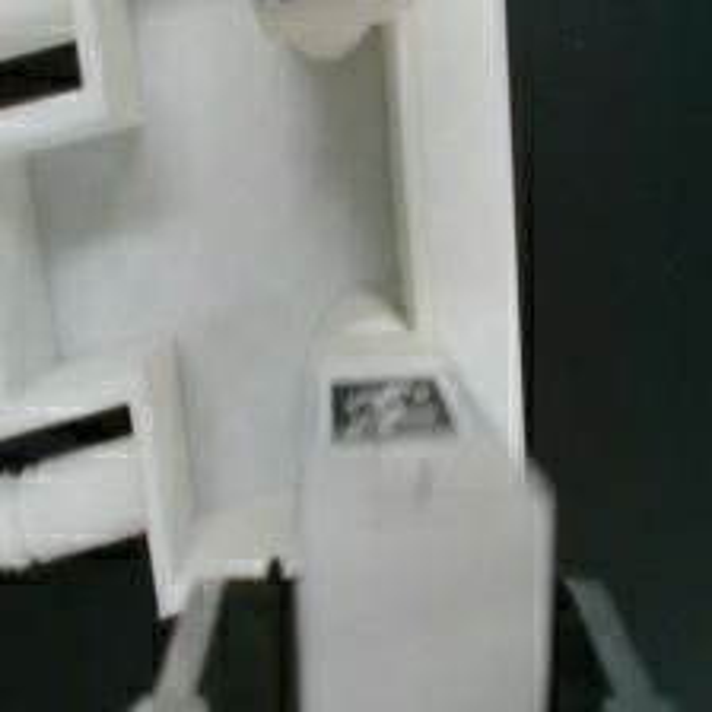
Input: How much larger is the depth of the point at [694, 487] than that of the point at [173, 303]? Answer in a sentence.
Output: The depth of the point at [694, 487] exceeds that of the point at [173, 303] by 0.9 inches.
Input: which of the point at [414, 567] and the point at [262, 49] does the camera see from farther away
Answer in a sentence.
Output: Of the two, the point at [414, 567] and the point at [262, 49], the farther is the point at [262, 49].
Input: Tell me the distance between the point at [500, 370] and the point at [608, 522]. Answer in a sentence.
Output: The straight-line distance between the point at [500, 370] and the point at [608, 522] is 2.6 inches.
Input: Which one is deeper in the image, the point at [278, 46] or the point at [608, 522]? Answer in a sentence.
Output: Of the point at [608, 522] and the point at [278, 46], the one sitting further away is the point at [608, 522].
Input: Need depth of the point at [500, 370] from the camera. Answer in a sentence.
Output: The point at [500, 370] is at a depth of 4.8 inches.
Input: Determine the distance from the point at [173, 303] to the point at [262, 49]. Answer in a sentence.
Output: The segment joining the point at [173, 303] and the point at [262, 49] has a length of 1.8 inches.
